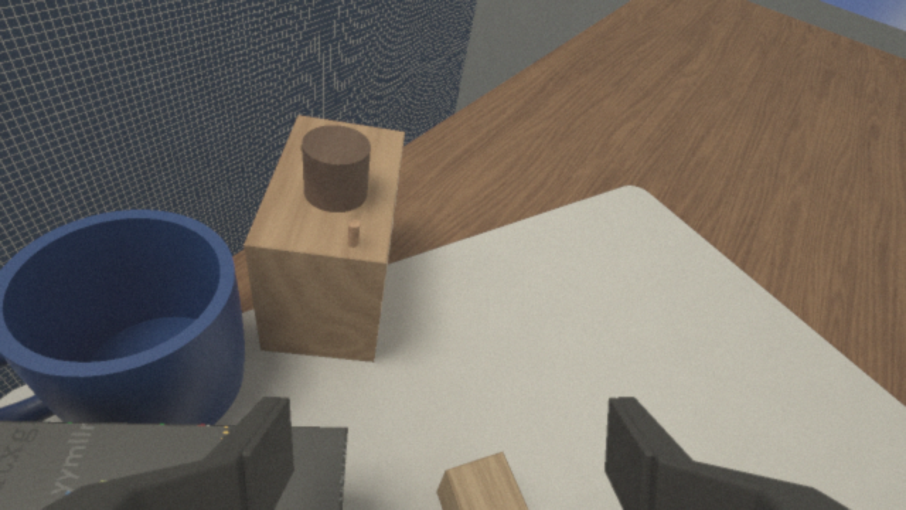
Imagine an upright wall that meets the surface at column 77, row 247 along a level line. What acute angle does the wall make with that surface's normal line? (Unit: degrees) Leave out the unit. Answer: 90
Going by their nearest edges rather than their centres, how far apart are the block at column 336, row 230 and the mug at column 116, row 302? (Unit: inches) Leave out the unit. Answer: 0.2
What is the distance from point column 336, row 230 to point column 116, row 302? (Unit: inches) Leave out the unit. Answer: 3.9
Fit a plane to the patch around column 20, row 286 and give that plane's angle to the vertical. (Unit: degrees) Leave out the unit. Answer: 0
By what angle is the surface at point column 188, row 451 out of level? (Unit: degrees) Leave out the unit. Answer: 0
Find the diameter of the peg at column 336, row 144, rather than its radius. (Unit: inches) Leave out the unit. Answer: 1.0
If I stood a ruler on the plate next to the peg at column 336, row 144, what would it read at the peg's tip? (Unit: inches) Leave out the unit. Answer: 0.9
